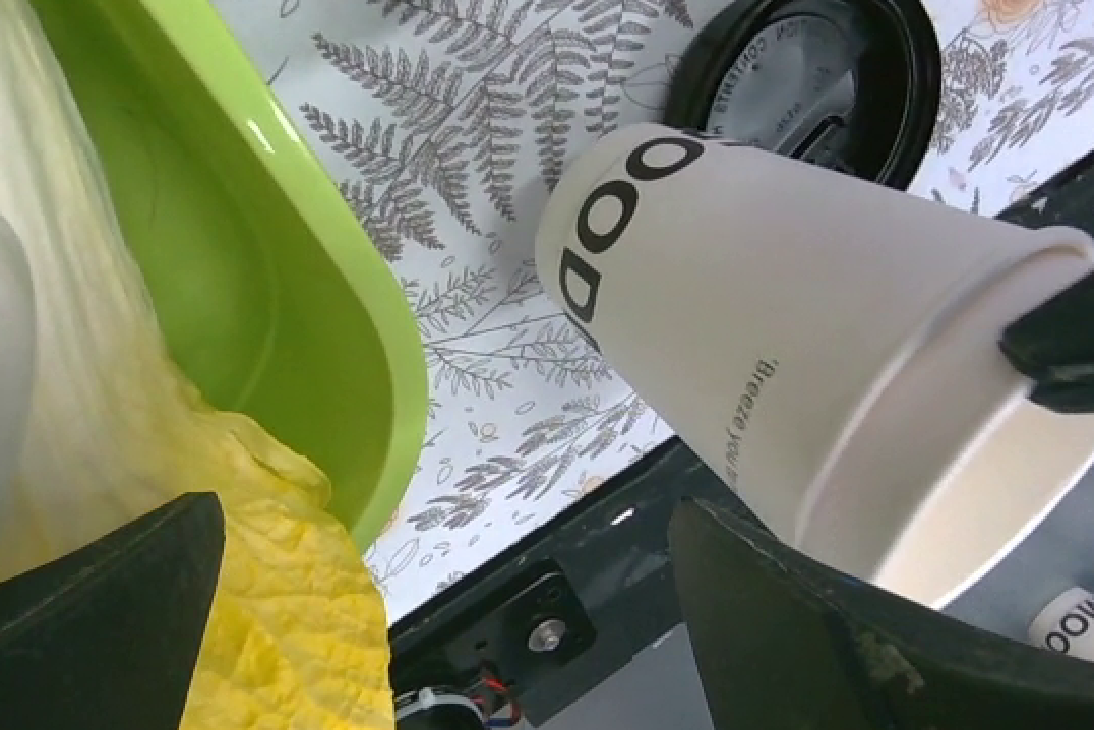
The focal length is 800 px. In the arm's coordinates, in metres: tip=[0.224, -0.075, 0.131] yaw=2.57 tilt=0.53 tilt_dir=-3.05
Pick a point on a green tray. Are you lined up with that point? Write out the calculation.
Green tray: pixel (281, 310)
Going straight down, the gripper lands at: (370, 405)
Offset right in the picture ≈ -0.007 m
Offset up in the picture ≈ 0.003 m
Picture right, in the arm's axes = (cos(yaw), sin(yaw)) = (cos(2.57), sin(2.57)) = (-0.841, 0.541)
Picture up, in the arm's axes = (-sin(yaw), cos(yaw)) = (-0.541, -0.841)
Move = offset right × picture right + offset up × picture up = -0.007 × (-0.841, 0.541) + 0.003 × (-0.541, -0.841) = (0.004, -0.006) m
Target = tip + move = (0.224, -0.075) + (0.004, -0.006) = (0.228, -0.081) m
Length of the move = √(0.004² + (-0.006)²) = 0.007 m
Lined up (within 0.02 m)? 0.007 < 0.02, so yes
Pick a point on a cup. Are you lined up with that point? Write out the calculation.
Cup: pixel (802, 314)
Going straight down, the gripper lands at: (370, 405)
Offset right in the picture ≈ 0.072 m
Offset up in the picture ≈ 0.030 m
Picture right, in the arm's axes = (cos(yaw), sin(yaw)) = (cos(2.57), sin(2.57)) = (-0.841, 0.541)
Picture up, in the arm's axes = (-sin(yaw), cos(yaw)) = (-0.541, -0.841)
Move = offset right × picture right + offset up × picture up = 0.072 × (-0.841, 0.541) + 0.030 × (-0.541, -0.841) = (-0.077, 0.014) m
Target = tip + move = (0.224, -0.075) + (-0.077, 0.014) = (0.147, -0.061) m
Length of the move = √((-0.077)² + 0.014²) = 0.078 m
Lined up (within 0.02 m)? 0.078 ≥ 0.02, so no
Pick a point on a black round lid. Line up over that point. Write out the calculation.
Black round lid: pixel (816, 70)
Going straight down, the gripper lands at: (370, 405)
Offset right in the picture ≈ 0.175 m
Offset up in the picture ≈ 0.053 m
Picture right, in the arm's axes = (cos(yaw), sin(yaw)) = (cos(2.57), sin(2.57)) = (-0.841, 0.541)
Picture up, in the arm's axes = (-sin(yaw), cos(yaw)) = (-0.541, -0.841)
Move = offset right × picture right + offset up × picture up = 0.175 × (-0.841, 0.541) + 0.053 × (-0.541, -0.841) = (-0.176, 0.050) m
Target = tip + move = (0.224, -0.075) + (-0.176, 0.050) = (0.048, -0.025) m
Length of the move = √((-0.176)² + 0.050²) = 0.183 m
Lined up to begin with (within 0.02 m)? 0.183 ≥ 0.02, so no
